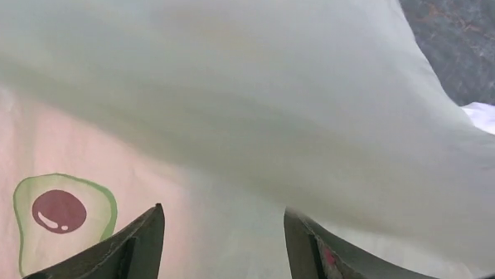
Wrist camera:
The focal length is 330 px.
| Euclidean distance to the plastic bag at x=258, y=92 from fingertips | 6.4 inches |
